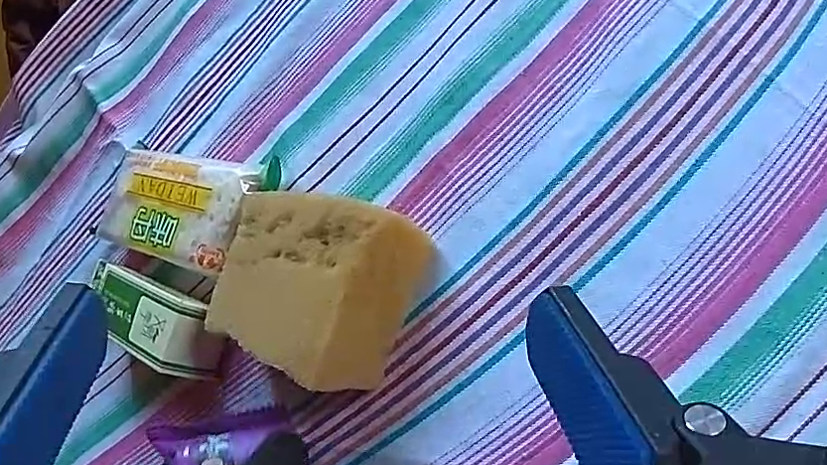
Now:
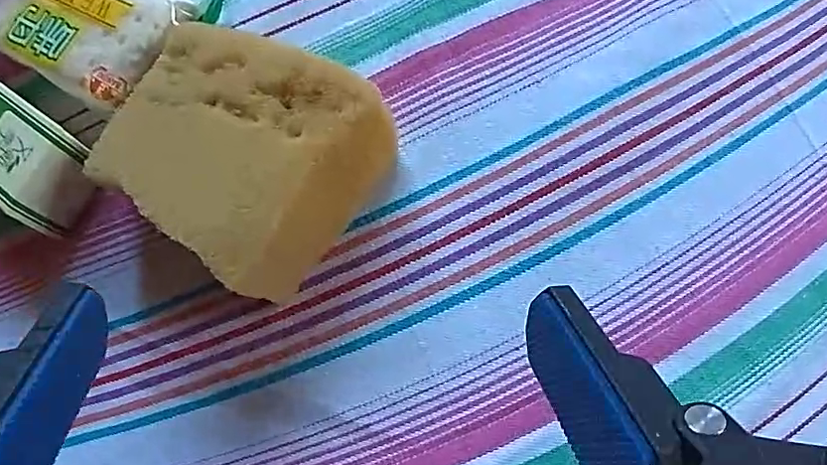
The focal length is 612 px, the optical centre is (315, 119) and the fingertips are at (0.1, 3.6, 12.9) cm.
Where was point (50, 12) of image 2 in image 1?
[155, 210]
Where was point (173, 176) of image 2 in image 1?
[260, 318]
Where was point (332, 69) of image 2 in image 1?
[351, 205]
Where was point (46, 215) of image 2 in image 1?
[193, 365]
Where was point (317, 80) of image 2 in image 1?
[340, 218]
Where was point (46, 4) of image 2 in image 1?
[151, 204]
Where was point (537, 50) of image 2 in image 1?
[527, 119]
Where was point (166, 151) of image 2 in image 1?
[253, 301]
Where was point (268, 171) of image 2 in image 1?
[317, 300]
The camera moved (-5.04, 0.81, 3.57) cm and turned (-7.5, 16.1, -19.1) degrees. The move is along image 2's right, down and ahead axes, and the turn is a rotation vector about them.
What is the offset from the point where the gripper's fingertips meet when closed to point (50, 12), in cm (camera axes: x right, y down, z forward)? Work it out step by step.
Same point in image 1: (155, 210)
Lens distortion: too large to triangulate
Depth: about 19.6 cm
Right of the camera: about -9.2 cm
Down from the camera: about -3.7 cm
From the fingertips = (right, down, depth) - fingertips = (-9.2, -3.7, 19.6) - (0.1, 3.6, 12.9) = (-9.3, -7.3, 6.7) cm
Is that point where the fingertips would close? no
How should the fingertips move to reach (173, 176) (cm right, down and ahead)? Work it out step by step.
Same point in image 1: (260, 318)
Lens distortion: small
Corrected for the turn = (260, 318) rotated by (7.5, -16.1, 19.1) degrees = (31, 186)
Disparity in x = 31 - 173 = -142 px
Pixels from centre = 31 - 315 = -284 px
Depth = (focal length * move right - pixels from centre * move ahead) / disparity = (612 * (-5.04) - (-284) * 3.57) / (-142) = (-3084.48 - (-1013.88)) / (-142) = -2070.6 / (-142) = 14.6 cm
Right of the camera = (x - centre x) * depth / focal length = (173 - 315) * 14.6 / 612 = -3.4 cm
Down from the camera = (y - centre y) * depth / focal length = (176 - 119) * 14.6 / 612 = 1.4 cm
From the fingertips = (right, down, depth) - fingertips = (-3.4, 1.4, 14.6) - (0.1, 3.6, 12.9) = (-3.5, -2.2, 1.7) cm
Is that point where the fingertips would close? no
